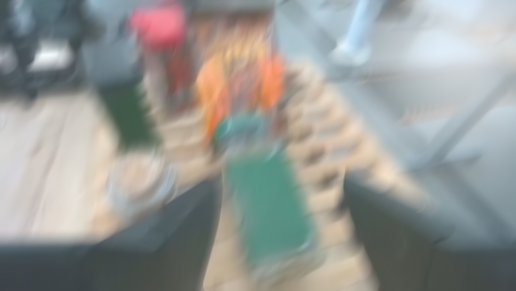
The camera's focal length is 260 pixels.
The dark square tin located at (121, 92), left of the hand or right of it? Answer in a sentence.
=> To reach the dark square tin located at (121, 92), the hand has to go left.
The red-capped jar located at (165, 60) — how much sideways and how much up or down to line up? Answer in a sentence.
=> To center the red-capped jar located at (165, 60) on the tool axis, the gripper moves 3.3 in to the left and 1.8 in up.
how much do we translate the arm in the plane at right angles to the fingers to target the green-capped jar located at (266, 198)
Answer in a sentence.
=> For a straight-on approach to the green-capped jar located at (266, 198), shift the end effector 0.2 in to the left and 1.1 in down.
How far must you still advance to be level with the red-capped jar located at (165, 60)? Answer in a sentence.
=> Counting only the direction the gripper points, the red-capped jar located at (165, 60) is ahead of the jaw tips by 5.0 in.
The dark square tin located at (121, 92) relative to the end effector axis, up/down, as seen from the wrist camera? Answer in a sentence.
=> Seen from the wrist camera, the dark square tin located at (121, 92) sits off the gripper axis vertically, at 1.1 in up.
